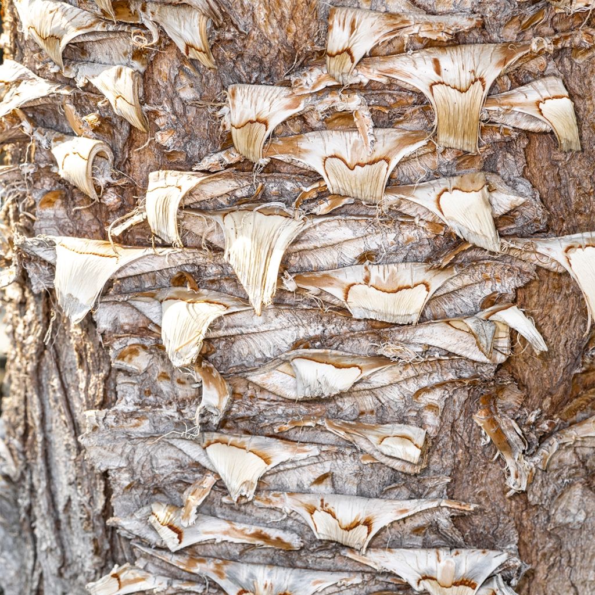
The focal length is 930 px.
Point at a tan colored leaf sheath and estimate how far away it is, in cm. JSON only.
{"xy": [350, 513], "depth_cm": 45.0}
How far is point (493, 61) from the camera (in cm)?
40.8
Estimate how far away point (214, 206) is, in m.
0.437
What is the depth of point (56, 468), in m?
0.543
